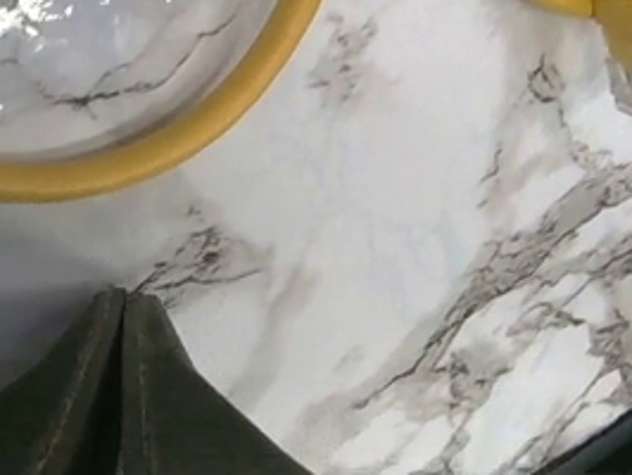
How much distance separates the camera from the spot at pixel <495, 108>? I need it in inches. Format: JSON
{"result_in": 7.8}

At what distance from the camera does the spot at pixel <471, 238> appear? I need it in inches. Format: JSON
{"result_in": 8.4}

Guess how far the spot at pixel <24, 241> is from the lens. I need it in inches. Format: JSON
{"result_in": 5.3}

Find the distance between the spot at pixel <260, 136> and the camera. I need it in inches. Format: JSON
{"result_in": 6.2}

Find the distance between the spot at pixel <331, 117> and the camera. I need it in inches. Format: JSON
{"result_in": 6.6}

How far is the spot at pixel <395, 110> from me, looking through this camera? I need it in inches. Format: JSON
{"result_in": 7.0}

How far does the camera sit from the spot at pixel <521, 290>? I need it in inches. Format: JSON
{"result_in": 9.3}

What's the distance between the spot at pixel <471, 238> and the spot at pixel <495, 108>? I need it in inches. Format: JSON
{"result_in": 1.2}

